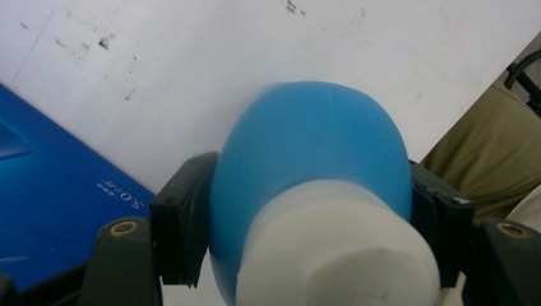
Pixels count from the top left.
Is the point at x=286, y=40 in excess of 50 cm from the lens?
No
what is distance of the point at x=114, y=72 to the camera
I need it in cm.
21 cm
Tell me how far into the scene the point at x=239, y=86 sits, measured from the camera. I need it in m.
0.22 m
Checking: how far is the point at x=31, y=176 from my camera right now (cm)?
16 cm
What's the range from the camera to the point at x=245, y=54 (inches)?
8 in
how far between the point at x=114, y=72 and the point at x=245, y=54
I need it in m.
0.10 m
